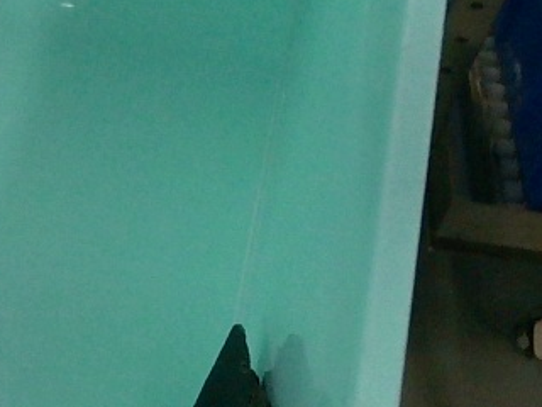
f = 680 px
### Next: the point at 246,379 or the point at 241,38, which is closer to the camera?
The point at 246,379.

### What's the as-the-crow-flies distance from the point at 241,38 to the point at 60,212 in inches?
Approximately 2.4 inches.

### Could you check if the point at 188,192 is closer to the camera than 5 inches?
No.

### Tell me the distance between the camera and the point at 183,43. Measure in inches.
Approximately 6.4 inches.

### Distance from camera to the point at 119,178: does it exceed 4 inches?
Yes.

